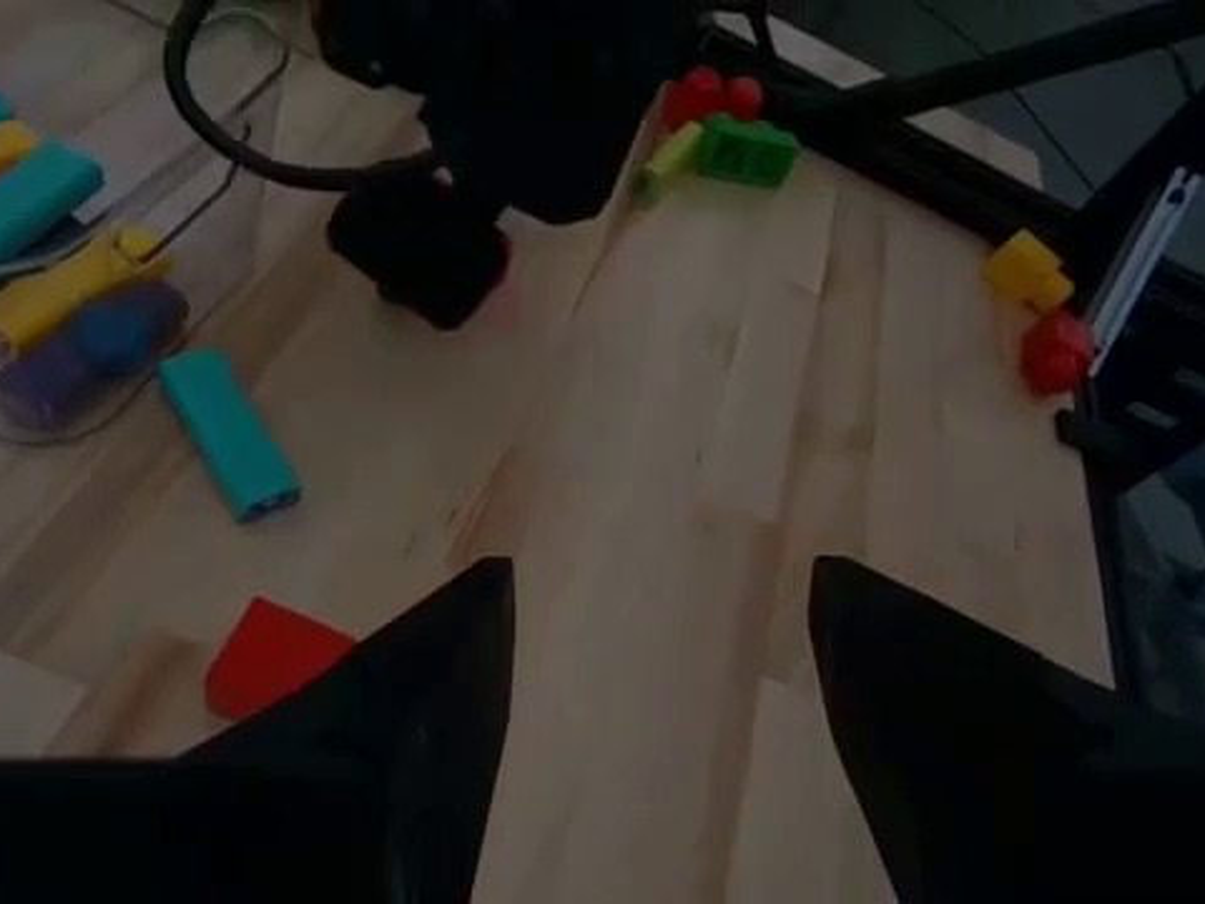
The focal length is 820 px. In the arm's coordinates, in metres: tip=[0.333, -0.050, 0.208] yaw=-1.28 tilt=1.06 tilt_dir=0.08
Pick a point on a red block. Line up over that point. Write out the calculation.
Red block: at (282, 649)
Spot straight below the gripper: (403, 896)
Offset right in the picture: about -0.054 m
Offset up in the picture: about 0.062 m
Picture right, in the arm's axes = (cos(yaw), sin(yaw)) = (cos(-1.28), sin(-1.28)) = (0.287, -0.958)
Picture up, in the arm's axes = (-sin(yaw), cos(yaw)) = (0.958, 0.287)
Move = offset right * picture right + offset up * picture up = -0.054 * (0.287, -0.958) + 0.062 * (0.958, 0.287) = (0.044, 0.070) m
New position = tip + move = (0.333, -0.050) + (0.044, 0.070) = (0.377, 0.020) m
Distance to move = sqrt(0.044^2 + 0.070^2) = 0.083 m
Already lined up (within 0.02 m)? 0.083 >= 0.02, so no
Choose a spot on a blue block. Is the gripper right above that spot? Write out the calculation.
Blue block: at (21, 204)
Spot straight below the gripper: (403, 896)
Offset right in the picture: about -0.194 m
Offset up in the picture: about 0.225 m
Picture right, in the arm's axes = (cos(yaw), sin(yaw)) = (cos(-1.28), sin(-1.28)) = (0.287, -0.958)
Picture up, in the arm's axes = (-sin(yaw), cos(yaw)) = (0.958, 0.287)
Move = offset right * picture right + offset up * picture up = -0.194 * (0.287, -0.958) + 0.225 * (0.958, 0.287) = (0.160, 0.250) m
New position = tip + move = (0.333, -0.050) + (0.160, 0.250) = (0.493, 0.200) m
Distance to move = sqrt(0.160^2 + 0.250^2) = 0.297 m
Lined up (within 0.02 m)? 0.297 >= 0.02, so no
